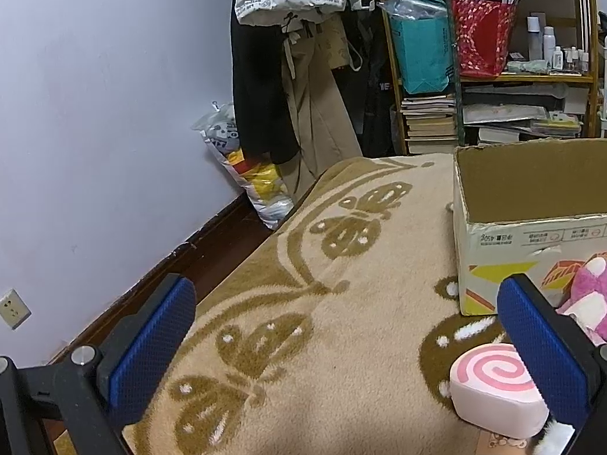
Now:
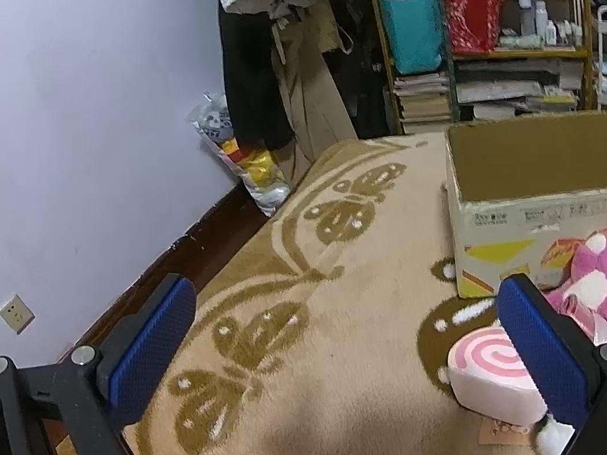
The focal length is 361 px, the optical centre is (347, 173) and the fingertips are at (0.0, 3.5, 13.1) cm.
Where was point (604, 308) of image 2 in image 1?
[601, 328]
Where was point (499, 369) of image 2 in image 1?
[499, 384]
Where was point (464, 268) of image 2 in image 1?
[468, 287]
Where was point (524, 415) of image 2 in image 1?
[522, 428]
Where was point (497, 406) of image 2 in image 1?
[496, 420]
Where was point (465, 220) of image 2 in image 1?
[471, 240]
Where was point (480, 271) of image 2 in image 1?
[483, 290]
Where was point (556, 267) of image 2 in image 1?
[556, 288]
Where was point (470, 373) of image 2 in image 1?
[471, 387]
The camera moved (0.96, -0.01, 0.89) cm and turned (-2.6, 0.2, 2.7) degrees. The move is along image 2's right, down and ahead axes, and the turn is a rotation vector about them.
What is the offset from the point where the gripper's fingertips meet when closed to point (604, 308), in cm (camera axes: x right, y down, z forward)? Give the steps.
In image 1: (601, 328)
Lens distortion: too large to triangulate
Estimated depth ≈ 21.7 cm
Right of the camera ≈ 20.5 cm
Down from the camera ≈ 10.8 cm
From the fingertips = (right, down, depth) - fingertips = (20.5, 10.8, 21.7) - (0.0, 3.5, 13.1) = (20.5, 7.3, 8.6) cm
If I closed now, would that point be between the fingertips? no
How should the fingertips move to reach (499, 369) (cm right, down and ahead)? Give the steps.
In image 1: (499, 384)
Lens distortion: too large to triangulate
Estimated depth ≈ 19.6 cm
Right of the camera ≈ 10.0 cm
Down from the camera ≈ 12.9 cm
From the fingertips = (right, down, depth) - fingertips = (10.0, 12.9, 19.6) - (0.0, 3.5, 13.1) = (10.0, 9.4, 6.5) cm
If I closed now, would that point be between the fingertips? no
